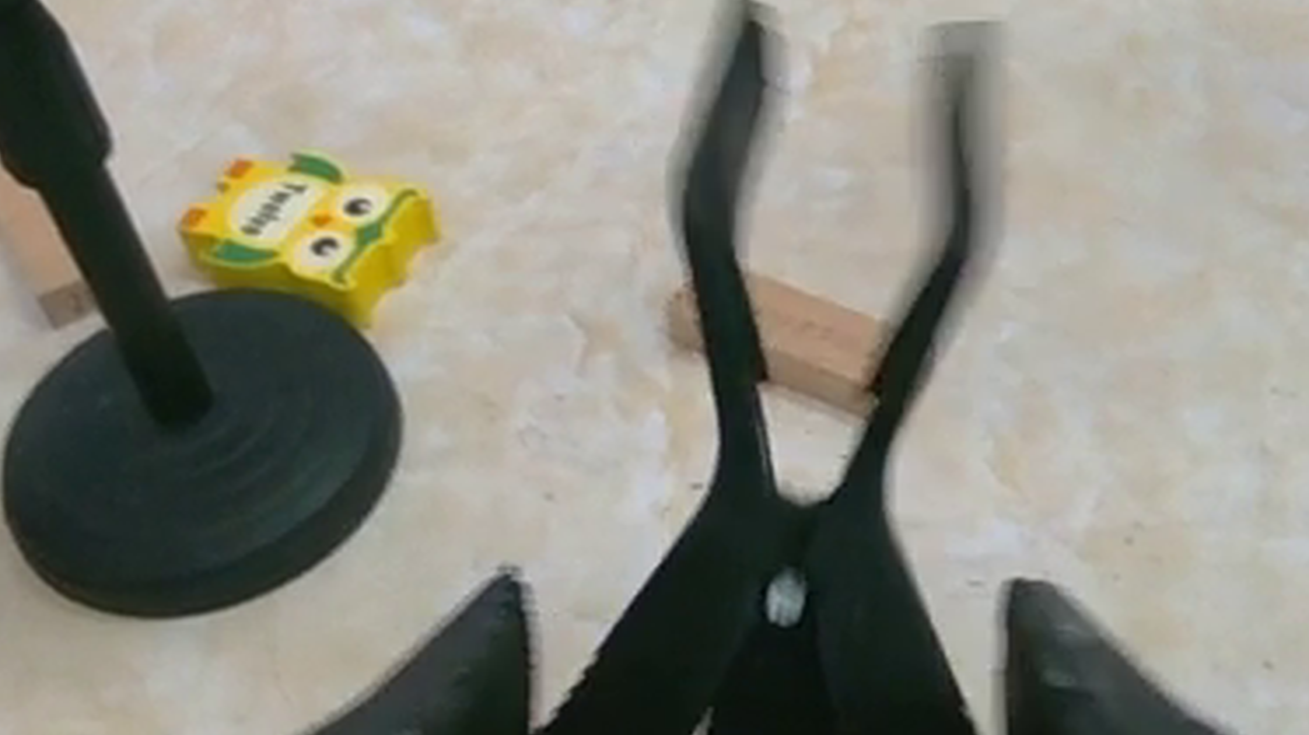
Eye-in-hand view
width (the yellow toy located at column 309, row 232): 69 mm
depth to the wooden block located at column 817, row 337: 434 mm
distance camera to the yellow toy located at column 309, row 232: 465 mm
